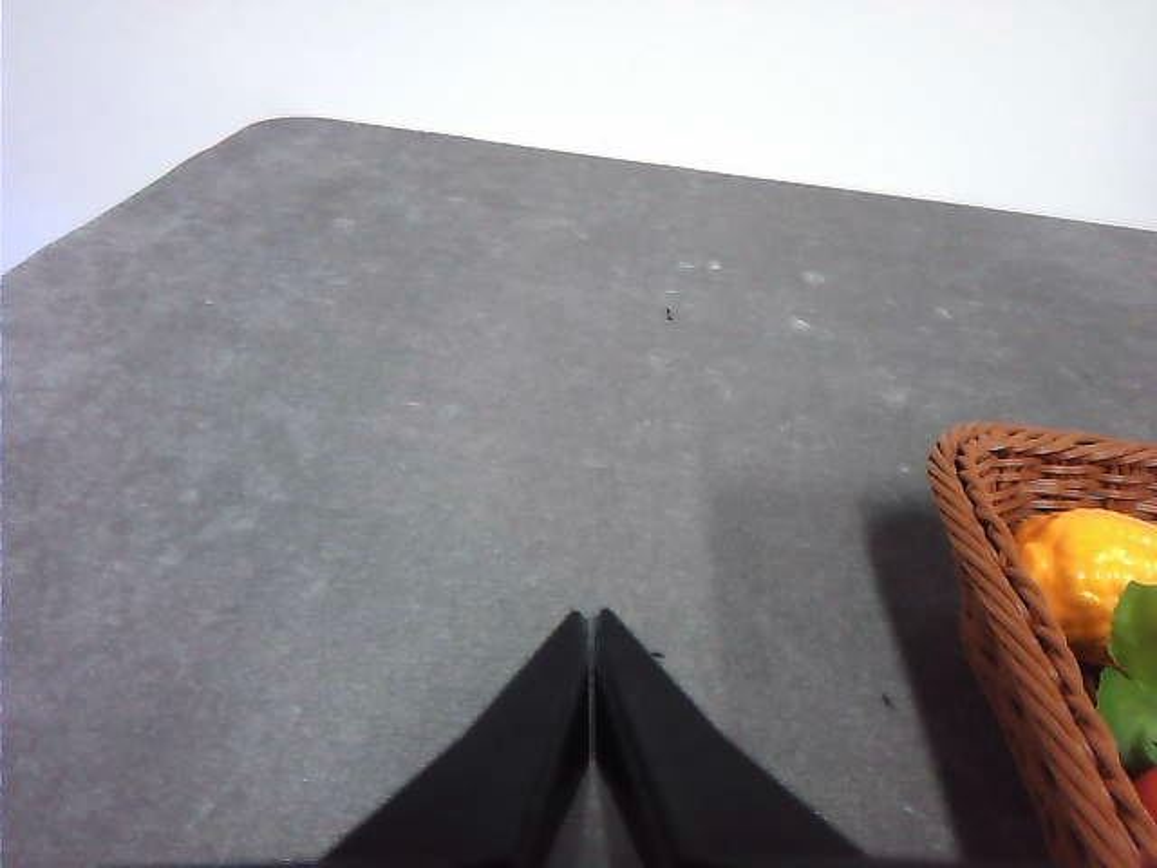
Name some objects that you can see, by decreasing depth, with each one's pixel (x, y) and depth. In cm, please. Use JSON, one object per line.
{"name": "brown wicker basket", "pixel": [986, 480], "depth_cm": 28.6}
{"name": "orange yellow vegetable", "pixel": [1081, 559], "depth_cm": 24.7}

